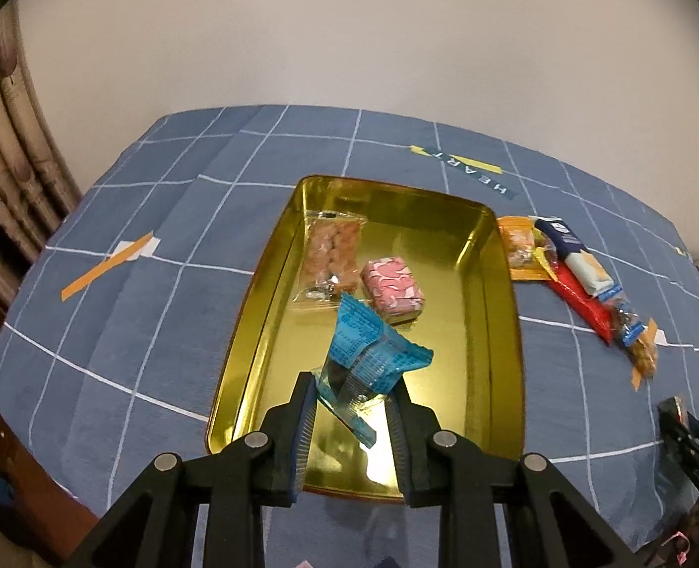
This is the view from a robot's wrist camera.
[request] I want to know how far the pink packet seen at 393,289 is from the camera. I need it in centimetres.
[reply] 22.1 centimetres
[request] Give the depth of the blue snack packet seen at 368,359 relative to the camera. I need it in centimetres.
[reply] 10.6 centimetres
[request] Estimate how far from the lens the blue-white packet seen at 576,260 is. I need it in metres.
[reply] 0.255 metres
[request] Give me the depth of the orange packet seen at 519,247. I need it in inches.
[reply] 10.2 inches
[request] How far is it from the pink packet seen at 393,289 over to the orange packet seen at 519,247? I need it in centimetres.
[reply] 14.2 centimetres
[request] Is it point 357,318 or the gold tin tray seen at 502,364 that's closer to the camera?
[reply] point 357,318
